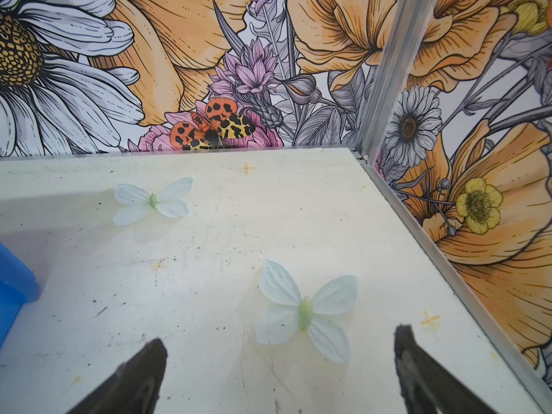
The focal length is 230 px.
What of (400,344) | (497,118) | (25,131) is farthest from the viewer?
(25,131)

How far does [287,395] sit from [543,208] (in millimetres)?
297

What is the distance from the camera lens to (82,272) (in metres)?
0.24

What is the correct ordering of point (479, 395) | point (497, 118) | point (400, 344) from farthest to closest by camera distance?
point (497, 118), point (479, 395), point (400, 344)

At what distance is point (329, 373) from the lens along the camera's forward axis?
7.31 inches

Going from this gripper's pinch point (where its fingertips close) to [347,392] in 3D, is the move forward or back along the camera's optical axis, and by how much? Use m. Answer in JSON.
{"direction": "forward", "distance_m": 0.085}

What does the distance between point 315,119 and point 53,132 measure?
0.45 m

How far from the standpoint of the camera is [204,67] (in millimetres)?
369

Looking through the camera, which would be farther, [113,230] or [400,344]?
[113,230]

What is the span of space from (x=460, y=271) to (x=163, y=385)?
0.38 metres

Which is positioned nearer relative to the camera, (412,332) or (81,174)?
(412,332)

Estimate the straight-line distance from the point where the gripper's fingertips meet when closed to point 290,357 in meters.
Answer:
0.12

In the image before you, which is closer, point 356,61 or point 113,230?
point 113,230

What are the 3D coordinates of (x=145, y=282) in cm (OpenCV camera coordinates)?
(-13.2, 7.2, 23.5)

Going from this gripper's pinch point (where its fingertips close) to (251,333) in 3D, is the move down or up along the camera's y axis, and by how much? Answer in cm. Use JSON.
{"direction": "down", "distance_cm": 5.3}

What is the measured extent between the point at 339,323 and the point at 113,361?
19.5 cm

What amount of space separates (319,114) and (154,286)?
0.39 metres

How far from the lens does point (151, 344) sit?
0.09 metres

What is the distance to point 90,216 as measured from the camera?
0.967ft

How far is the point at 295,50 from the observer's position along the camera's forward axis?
0.38 metres

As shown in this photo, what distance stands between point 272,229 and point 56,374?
225mm

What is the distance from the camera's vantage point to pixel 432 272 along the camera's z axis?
0.859ft

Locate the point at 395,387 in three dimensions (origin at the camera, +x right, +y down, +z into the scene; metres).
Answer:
(0.098, 0.138, 0.181)

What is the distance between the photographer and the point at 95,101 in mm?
373

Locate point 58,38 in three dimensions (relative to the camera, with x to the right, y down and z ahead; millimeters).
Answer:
(-285, -208, 320)

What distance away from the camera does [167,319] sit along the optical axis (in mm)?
210

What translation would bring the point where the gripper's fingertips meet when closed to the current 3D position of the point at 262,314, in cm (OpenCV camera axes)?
(-1.4, 4.2, 12.7)
